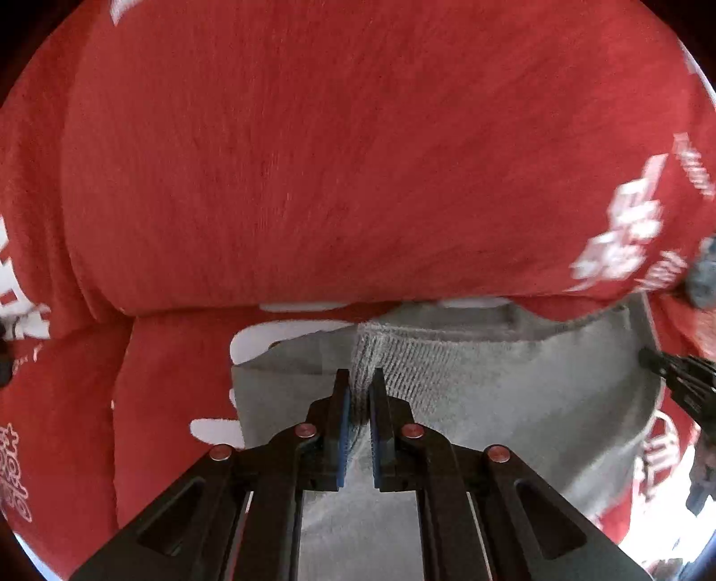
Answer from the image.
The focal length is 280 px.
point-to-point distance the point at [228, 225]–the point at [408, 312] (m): 0.192
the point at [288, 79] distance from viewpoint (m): 0.092
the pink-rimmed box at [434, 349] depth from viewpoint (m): Can't see any pink-rimmed box.
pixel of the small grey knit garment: [515, 403]
